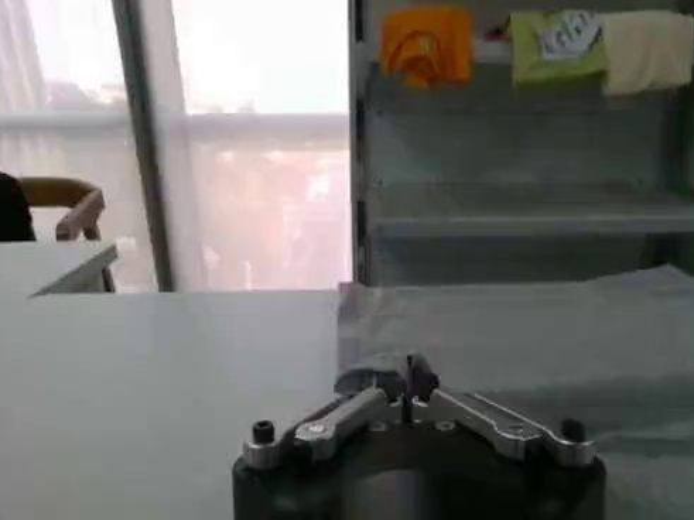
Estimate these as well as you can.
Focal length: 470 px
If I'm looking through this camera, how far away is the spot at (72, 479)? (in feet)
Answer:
It's about 0.8 ft away.
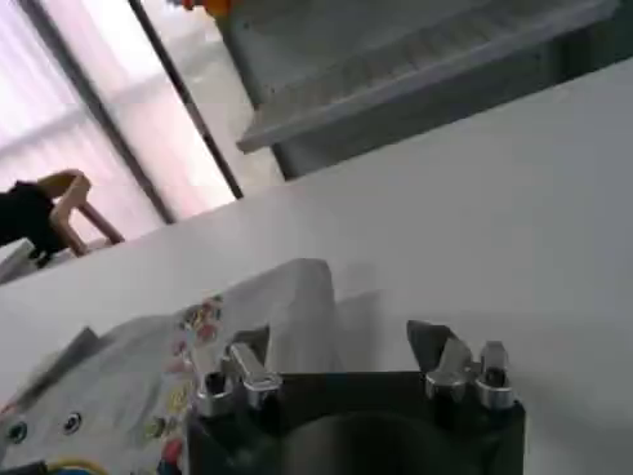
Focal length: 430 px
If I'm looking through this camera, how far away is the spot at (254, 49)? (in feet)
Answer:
It's about 4.4 ft away.
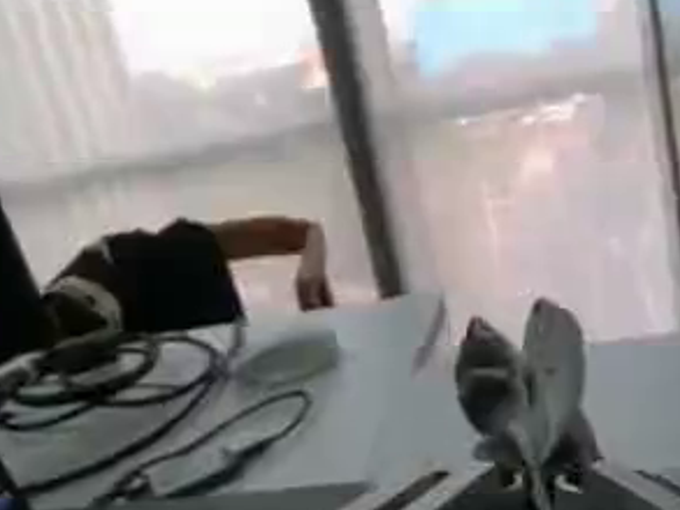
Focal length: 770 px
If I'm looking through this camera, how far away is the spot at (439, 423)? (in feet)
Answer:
It's about 1.9 ft away.
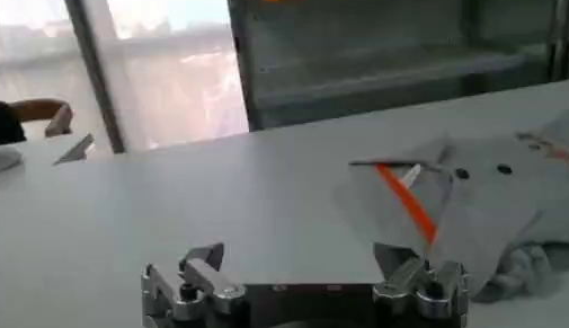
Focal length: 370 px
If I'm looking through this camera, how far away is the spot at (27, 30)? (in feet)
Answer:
It's about 5.4 ft away.
